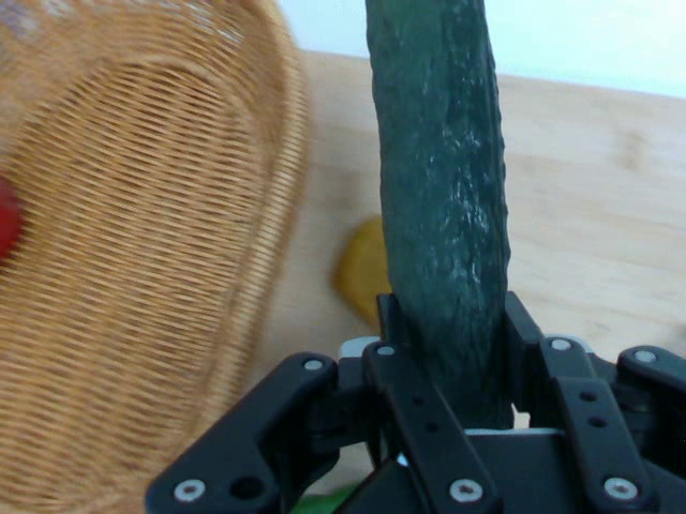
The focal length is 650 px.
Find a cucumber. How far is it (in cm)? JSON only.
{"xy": [446, 203], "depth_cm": 16.6}
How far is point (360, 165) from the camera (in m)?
0.359
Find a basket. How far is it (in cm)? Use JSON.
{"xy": [139, 245], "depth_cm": 36.9}
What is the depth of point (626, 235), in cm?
32.0
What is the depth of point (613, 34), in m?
0.350
